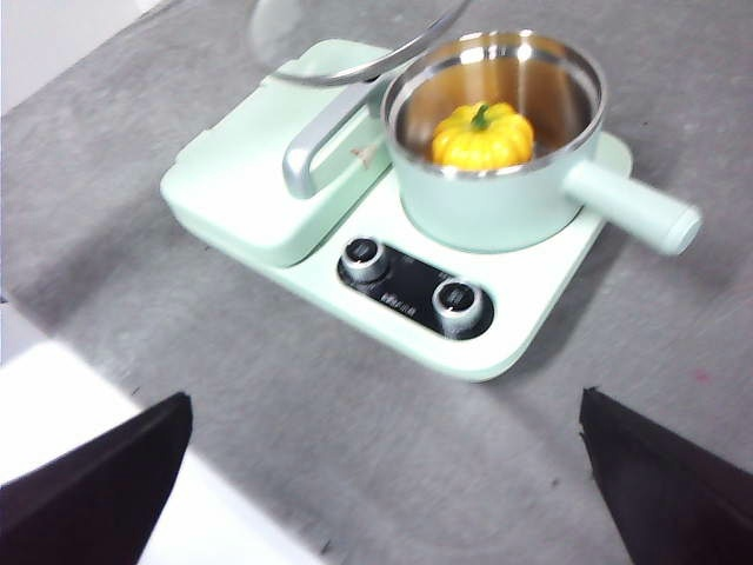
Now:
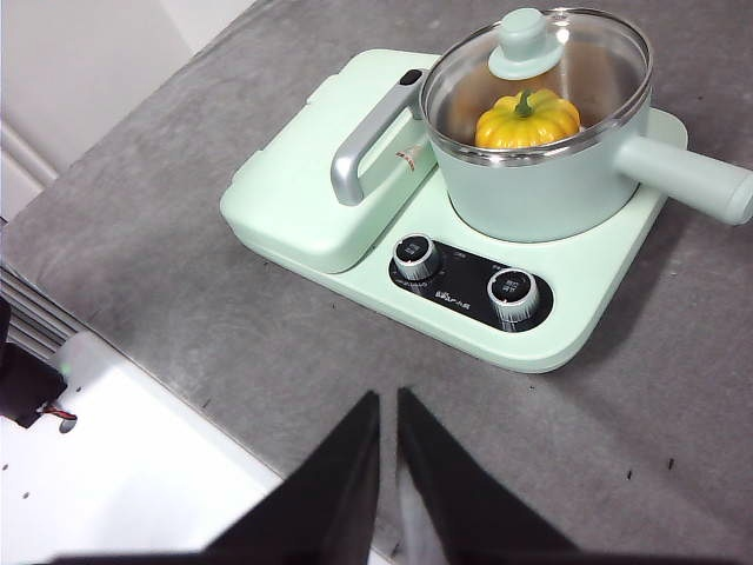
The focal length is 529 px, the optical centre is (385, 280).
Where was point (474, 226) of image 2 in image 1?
[425, 230]
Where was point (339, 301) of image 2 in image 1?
[283, 294]
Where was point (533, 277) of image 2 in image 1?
[478, 290]
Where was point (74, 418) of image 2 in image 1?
out of view
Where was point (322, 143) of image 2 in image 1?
[276, 130]
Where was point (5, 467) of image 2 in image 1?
out of view
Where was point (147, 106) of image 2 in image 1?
[86, 65]
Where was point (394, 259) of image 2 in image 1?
[342, 259]
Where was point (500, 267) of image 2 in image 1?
[446, 277]
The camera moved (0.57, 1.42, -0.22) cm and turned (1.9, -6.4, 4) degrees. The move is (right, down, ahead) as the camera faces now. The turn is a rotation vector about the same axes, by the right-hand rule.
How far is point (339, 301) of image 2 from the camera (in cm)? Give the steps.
Match in image 1: (283, 294)
Lens distortion: small
Corrected for the turn = (283, 294) rotated by (-1.9, 6.4, -4) degrees = (345, 316)
Shift in y = 316 - 301 = 15 px
Pixels from centre = 316 - 280 = 36 px
Depth = (focal length * move down - pixels from centre * move ahead) / shift = (529 * 1.42 - 36 * (-0.22)) / 15 = (751.18 - (-7.92)) / 15 = 759.1 / 15 = 50.6 cm
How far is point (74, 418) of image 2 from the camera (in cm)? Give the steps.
Match in image 1: out of view, so can't triangulate
Estimated depth ~ 51.7 cm
